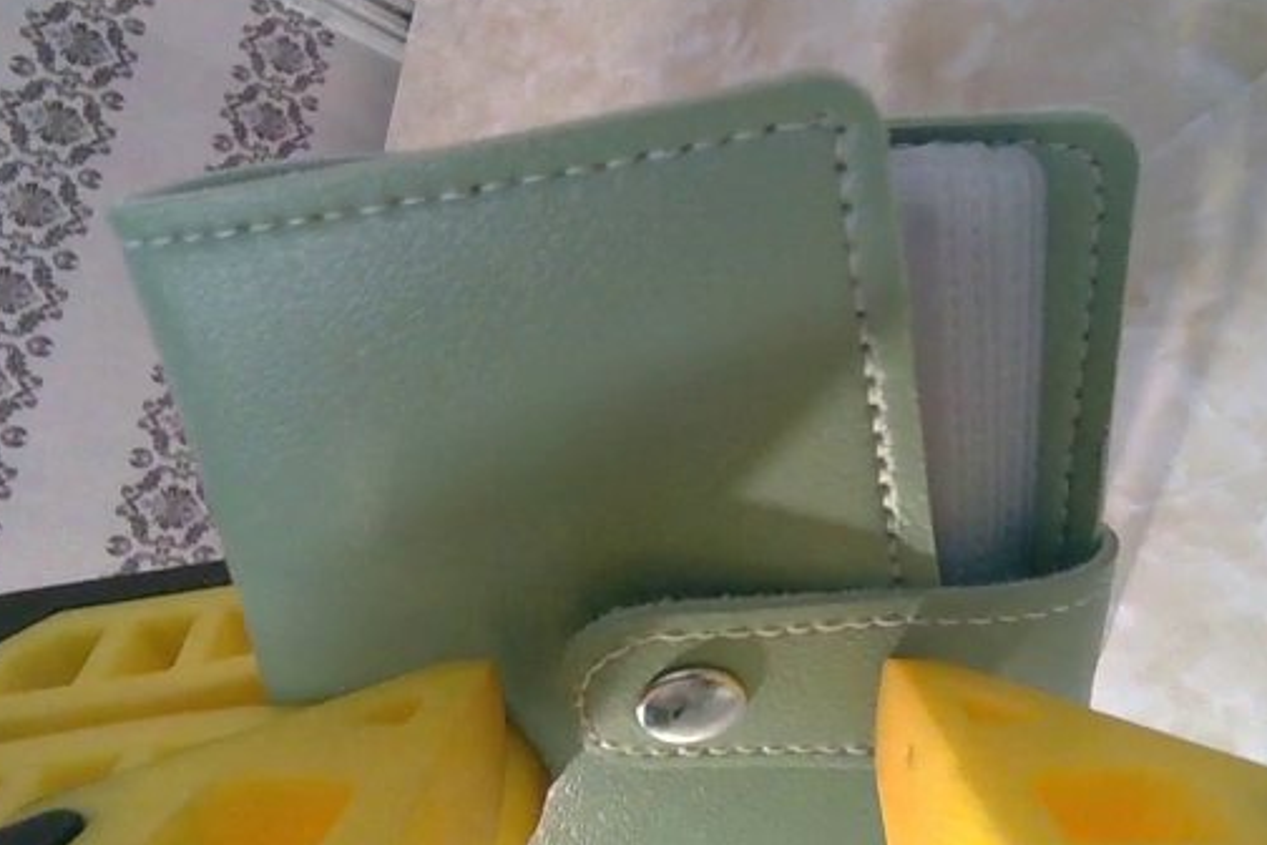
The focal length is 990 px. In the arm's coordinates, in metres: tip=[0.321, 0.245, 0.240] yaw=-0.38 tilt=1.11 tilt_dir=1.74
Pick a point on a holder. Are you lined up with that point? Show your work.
Holder: pixel (536, 375)
Spot straight below the gripper: (693, 708)
Error right in the image ≈ 0.011 m (as if seen from straight overhead; perspective puts the point's pixel left of the landing spot)
Error up in the image ≈ 0.023 m
Image right, in the arm's axes = (cos(yaw), sin(yaw)) = (cos(-0.38), sin(-0.38)) = (0.929, -0.371)
Image up, in the arm's axes = (-sin(yaw), cos(yaw)) = (0.371, 0.929)
Move = error right * image right + error up * image up = 0.011 * (0.929, -0.371) + 0.023 * (0.371, 0.929) = (0.019, 0.017) m
New position = tip + move = (0.321, 0.245) + (0.019, 0.017) = (0.340, 0.262) m
Distance to move = sqrt(0.019^2 + 0.017^2) = 0.025 m
Lined up (within 0.02 m)? 0.025 >= 0.02, so no
